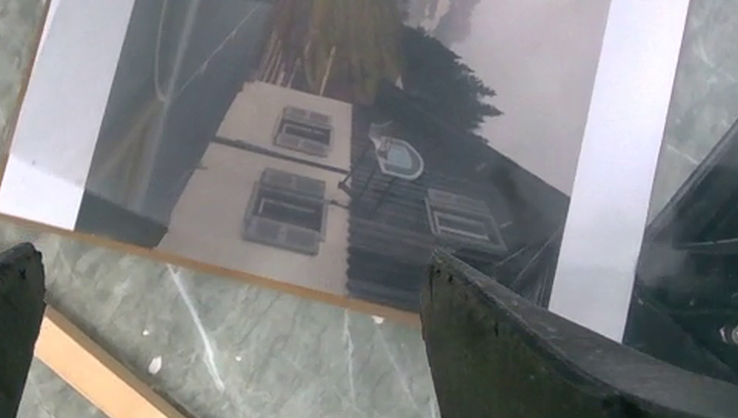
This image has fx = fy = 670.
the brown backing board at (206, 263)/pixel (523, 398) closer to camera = pixel (523, 398)
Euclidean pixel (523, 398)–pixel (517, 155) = 24.6cm
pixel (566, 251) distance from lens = 33.7cm
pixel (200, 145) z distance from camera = 29.9cm
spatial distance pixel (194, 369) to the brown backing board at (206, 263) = 5.0cm
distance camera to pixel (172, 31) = 29.8cm
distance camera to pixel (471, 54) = 32.9cm
